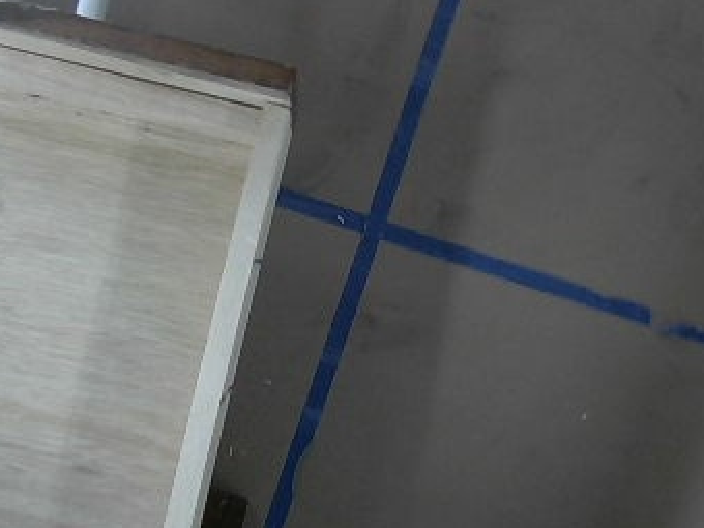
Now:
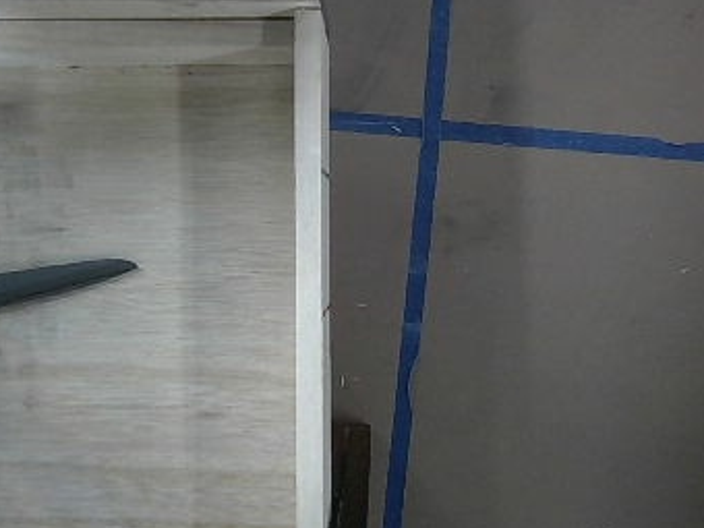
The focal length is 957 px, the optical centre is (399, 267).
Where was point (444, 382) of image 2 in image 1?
[330, 474]
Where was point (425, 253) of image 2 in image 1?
[340, 345]
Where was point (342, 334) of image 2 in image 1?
[241, 405]
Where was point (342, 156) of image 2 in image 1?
[280, 237]
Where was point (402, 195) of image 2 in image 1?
[331, 284]
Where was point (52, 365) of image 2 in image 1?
out of view
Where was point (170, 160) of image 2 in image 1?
[108, 210]
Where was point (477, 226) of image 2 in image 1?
[397, 330]
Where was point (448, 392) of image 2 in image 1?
[331, 485]
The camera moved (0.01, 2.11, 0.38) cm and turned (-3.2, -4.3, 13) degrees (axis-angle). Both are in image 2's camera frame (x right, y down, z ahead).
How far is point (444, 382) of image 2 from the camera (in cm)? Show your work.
In image 1: (330, 474)
Lens distortion: small
Corrected for the turn = (330, 474) rotated by (3.2, 4.3, -13) degrees = (443, 421)
Disparity in y = 421 - 382 = 39 px
Pixels from centre = 421 - 267 = 154 px
Depth = (focal length · move down - pixels from centre · move ahead) / disparity = (957 · 2.11 - 154 · 0.38) / 39 = (2019.27 - 58.52) / 39 = 1960.75 / 39 = 50.3 cm
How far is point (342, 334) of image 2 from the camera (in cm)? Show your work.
In image 1: (241, 405)
Lens distortion: small
Corrected for the turn = (241, 405) rotated by (3.2, 4.3, -13) degrees = (343, 374)
Disparity in y = 374 - 334 = 40 px
Pixels from centre = 374 - 267 = 107 px
Depth = (focal length · move down - pixels from centre · move ahead) / disparity = (957 · 2.11 - 107 · 0.38) / 40 = (2019.27 - 40.66) / 40 = 1978.61 / 40 = 49.5 cm
